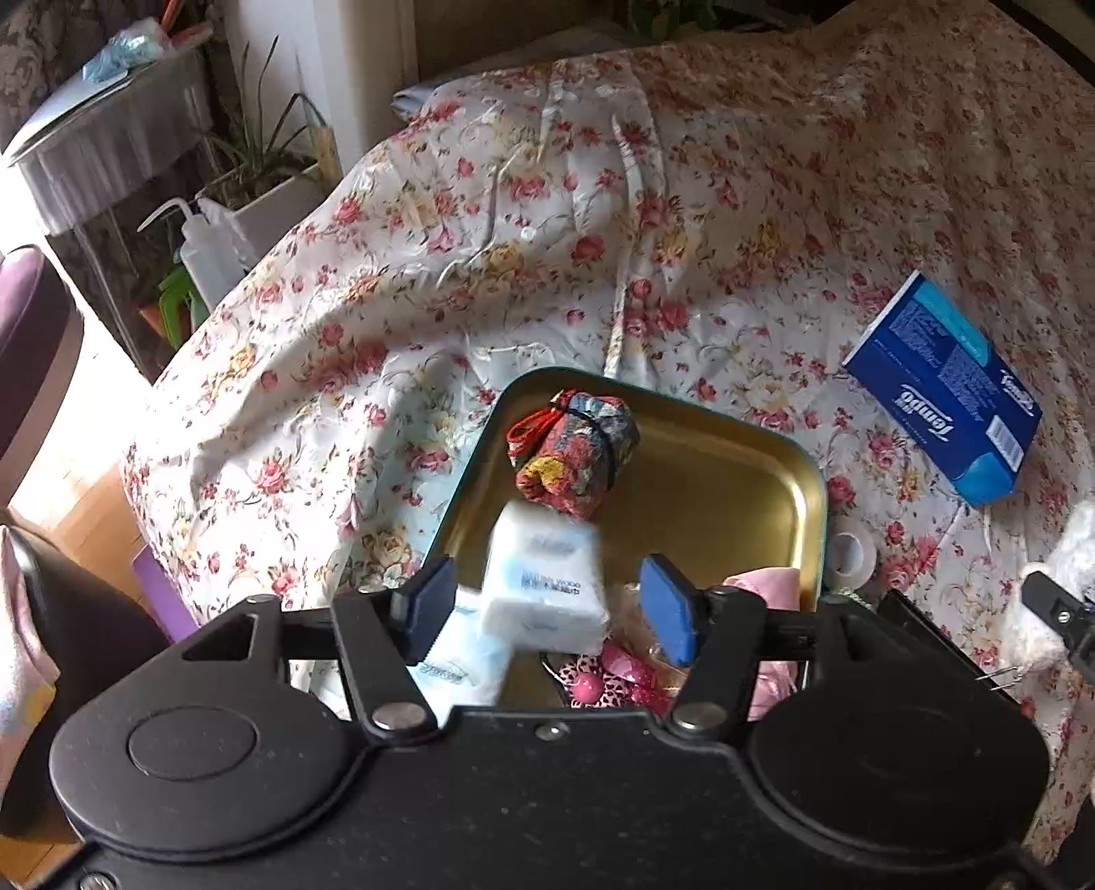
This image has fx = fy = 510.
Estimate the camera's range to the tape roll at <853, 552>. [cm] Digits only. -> 27
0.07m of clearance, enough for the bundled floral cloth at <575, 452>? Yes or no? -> Yes
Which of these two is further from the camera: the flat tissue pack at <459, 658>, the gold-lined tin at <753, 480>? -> gold-lined tin
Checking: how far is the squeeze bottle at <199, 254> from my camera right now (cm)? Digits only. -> 44
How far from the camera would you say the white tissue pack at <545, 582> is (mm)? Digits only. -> 207
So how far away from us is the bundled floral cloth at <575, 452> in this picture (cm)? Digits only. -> 25
